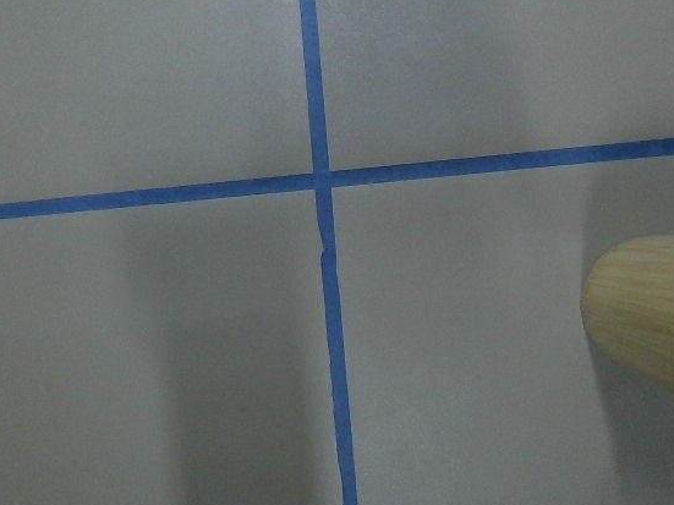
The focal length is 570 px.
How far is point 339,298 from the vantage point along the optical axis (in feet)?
1.143

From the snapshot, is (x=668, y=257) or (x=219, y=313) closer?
(x=668, y=257)

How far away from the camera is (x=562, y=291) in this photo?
0.337 meters

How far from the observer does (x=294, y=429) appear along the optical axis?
0.353m

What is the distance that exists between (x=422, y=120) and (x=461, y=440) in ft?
0.645

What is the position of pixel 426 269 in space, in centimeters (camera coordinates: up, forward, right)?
(-1.0, 34.3, 5.4)

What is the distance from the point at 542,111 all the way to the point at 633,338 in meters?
0.143

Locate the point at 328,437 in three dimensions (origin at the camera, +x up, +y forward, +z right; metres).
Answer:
(-0.115, 0.352, -0.005)

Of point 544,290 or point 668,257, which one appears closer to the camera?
point 668,257

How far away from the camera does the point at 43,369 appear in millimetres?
365

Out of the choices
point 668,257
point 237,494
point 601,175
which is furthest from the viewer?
point 237,494

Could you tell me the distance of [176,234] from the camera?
0.355 m

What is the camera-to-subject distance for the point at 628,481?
0.338m

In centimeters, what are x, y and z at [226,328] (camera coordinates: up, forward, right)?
(-4.7, 35.5, -6.9)

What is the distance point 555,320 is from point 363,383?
0.122 meters

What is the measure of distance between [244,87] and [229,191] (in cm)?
6.5

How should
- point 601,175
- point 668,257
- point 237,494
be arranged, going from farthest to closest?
point 237,494
point 601,175
point 668,257

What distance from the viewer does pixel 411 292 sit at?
13.57 inches

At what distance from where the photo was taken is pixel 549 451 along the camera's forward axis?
0.341 m

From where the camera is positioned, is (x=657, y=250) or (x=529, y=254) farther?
(x=529, y=254)

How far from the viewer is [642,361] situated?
0.874ft

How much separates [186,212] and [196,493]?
178mm

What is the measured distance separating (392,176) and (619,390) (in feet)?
0.615
